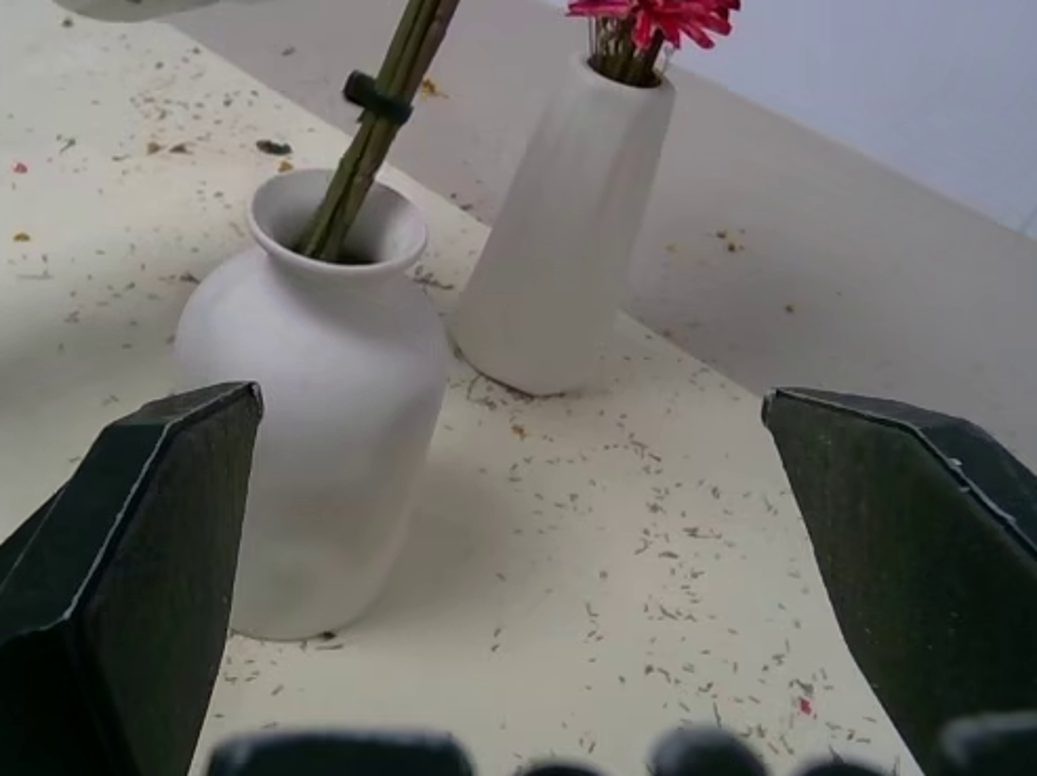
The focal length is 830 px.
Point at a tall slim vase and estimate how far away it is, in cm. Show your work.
Location: (533, 324)
Opposite edges: (509, 386), (622, 87)
Size in pixels = sqrt((622 - 509)^2 + (386 - 87)^2) = 320 px
Physical size ≈ 13.8 cm
Distance = focal length * physical size / size in pixels = 830 * 13.8 / 320 = 35.8 cm
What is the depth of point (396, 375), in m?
0.215
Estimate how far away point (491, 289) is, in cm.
35.8
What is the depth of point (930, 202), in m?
0.685
